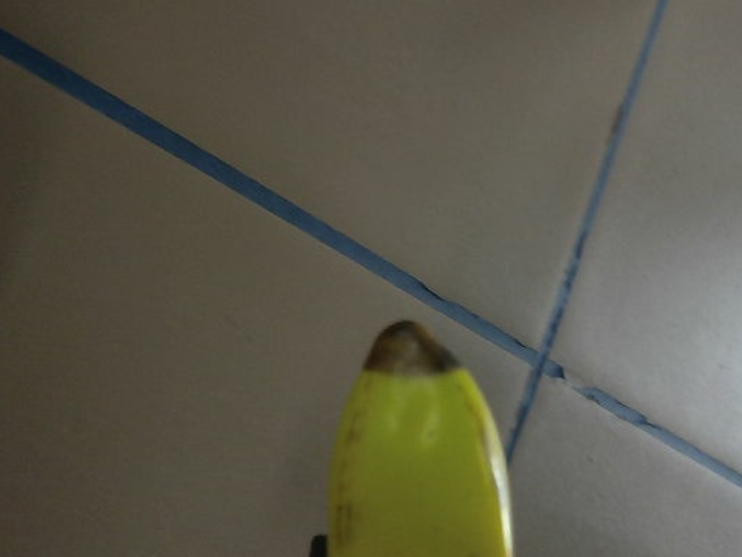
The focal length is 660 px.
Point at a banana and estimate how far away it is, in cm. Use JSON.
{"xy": [419, 482], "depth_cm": 15.5}
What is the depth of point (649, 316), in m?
0.420
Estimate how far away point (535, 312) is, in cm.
38.0
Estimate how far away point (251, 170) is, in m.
0.308
